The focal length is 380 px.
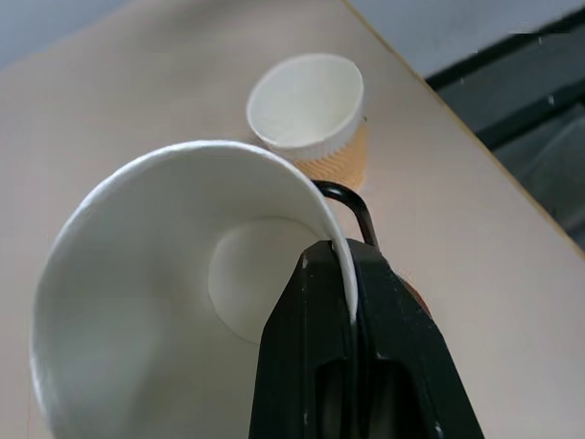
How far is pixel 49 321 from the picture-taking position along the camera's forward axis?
0.076 m

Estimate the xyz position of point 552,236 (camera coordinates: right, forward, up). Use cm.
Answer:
(16.1, 23.0, -1.0)

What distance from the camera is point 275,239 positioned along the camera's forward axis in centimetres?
13.3

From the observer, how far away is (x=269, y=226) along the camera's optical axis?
13.3 cm

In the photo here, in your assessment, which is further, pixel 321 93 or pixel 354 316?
pixel 321 93

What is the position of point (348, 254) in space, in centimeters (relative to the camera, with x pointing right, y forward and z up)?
(1.1, 7.1, -0.7)

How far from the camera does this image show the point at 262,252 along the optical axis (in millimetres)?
134

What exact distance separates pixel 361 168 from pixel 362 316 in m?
0.213

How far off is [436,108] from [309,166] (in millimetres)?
128

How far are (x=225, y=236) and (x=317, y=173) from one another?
0.121 meters

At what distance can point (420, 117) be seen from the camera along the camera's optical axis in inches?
11.55

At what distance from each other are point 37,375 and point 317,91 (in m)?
0.219

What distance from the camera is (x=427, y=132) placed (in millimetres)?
286

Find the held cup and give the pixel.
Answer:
(149,279)

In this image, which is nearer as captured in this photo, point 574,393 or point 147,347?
point 147,347

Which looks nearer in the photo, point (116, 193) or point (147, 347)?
point (116, 193)

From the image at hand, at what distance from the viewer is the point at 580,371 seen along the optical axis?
0.199 meters

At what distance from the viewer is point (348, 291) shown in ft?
0.219
